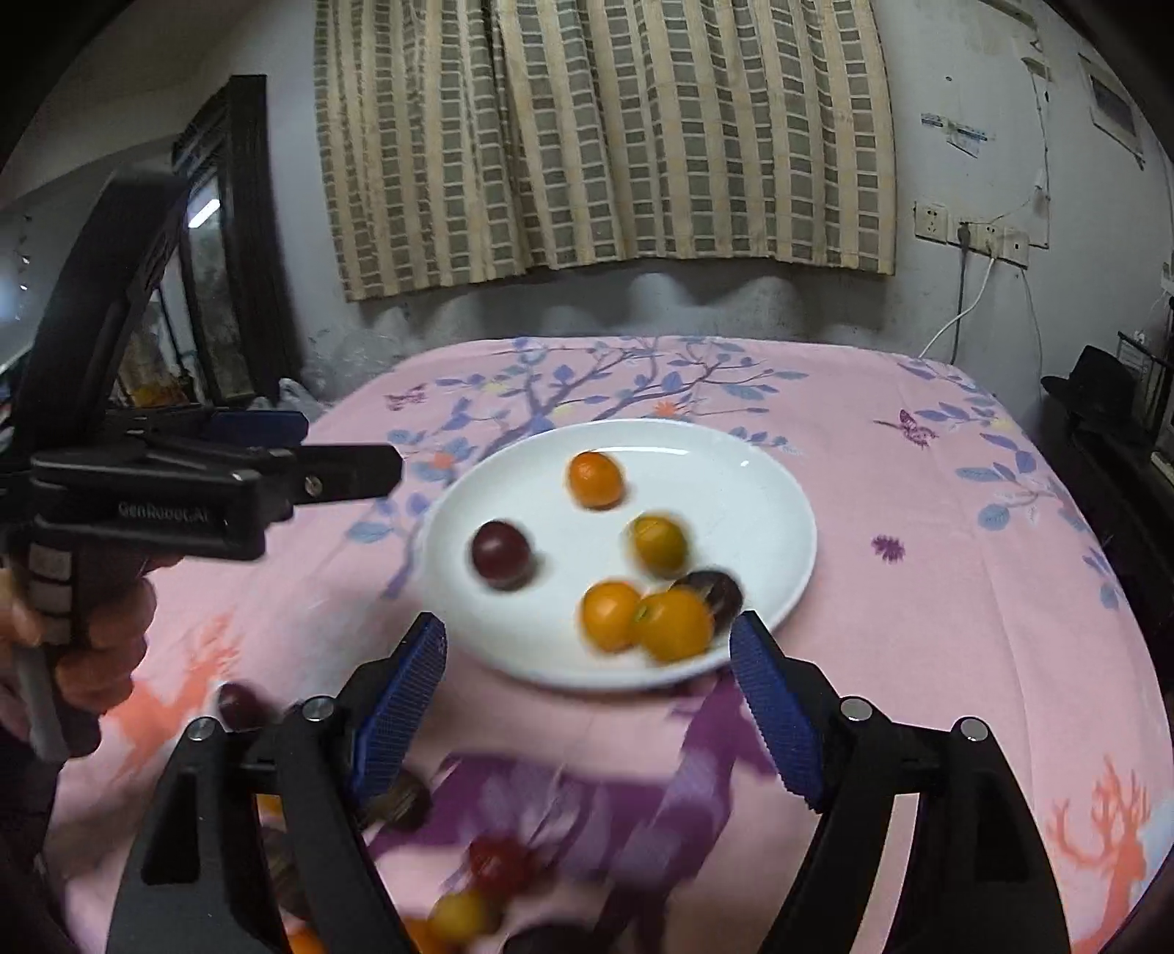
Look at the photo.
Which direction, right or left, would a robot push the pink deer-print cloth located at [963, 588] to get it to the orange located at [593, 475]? left
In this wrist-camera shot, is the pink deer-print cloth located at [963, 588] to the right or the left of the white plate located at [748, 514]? right
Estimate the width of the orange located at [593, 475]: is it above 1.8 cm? Yep.
